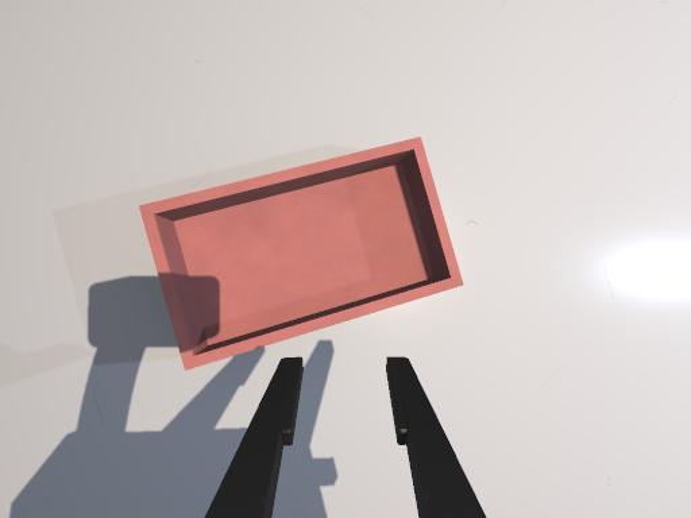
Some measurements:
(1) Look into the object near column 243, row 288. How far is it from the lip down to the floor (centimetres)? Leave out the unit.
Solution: 2
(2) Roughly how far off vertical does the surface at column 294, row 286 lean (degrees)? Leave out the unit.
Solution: 90
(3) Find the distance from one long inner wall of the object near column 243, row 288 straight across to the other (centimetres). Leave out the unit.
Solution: 6
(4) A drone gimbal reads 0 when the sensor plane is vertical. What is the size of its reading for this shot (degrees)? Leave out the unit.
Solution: 83
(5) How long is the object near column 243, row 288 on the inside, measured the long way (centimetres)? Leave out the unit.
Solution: 12
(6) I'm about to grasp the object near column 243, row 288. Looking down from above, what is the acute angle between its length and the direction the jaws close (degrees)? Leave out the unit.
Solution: 16
